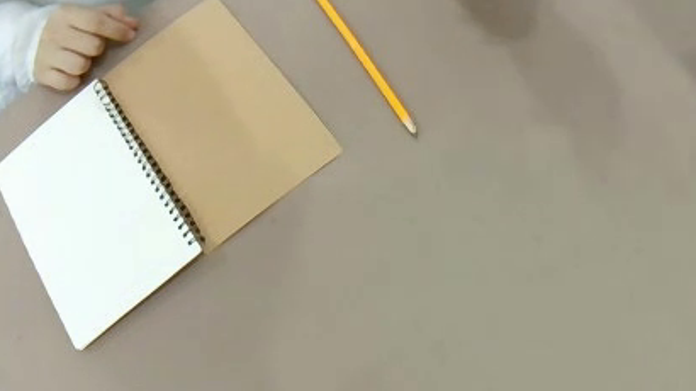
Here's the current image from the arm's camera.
- Where would you grab the paper at column 236, row 138, its right or left side, to pull it in toward the middle of the image?
- right
- To slide the paper at column 236, row 138 toward the centre of the photo, which side of it should I push, left or right?
- left
- After trading the spots of the orange pencil at column 398, row 107 and the spiral notebook at column 168, row 153, which way would the spiral notebook at column 168, row 153 have moved in the picture, right or left?
- right
- Reading the image from right to left, which do you come to first, the spiral notebook at column 168, row 153 or the orange pencil at column 398, row 107?
- the orange pencil
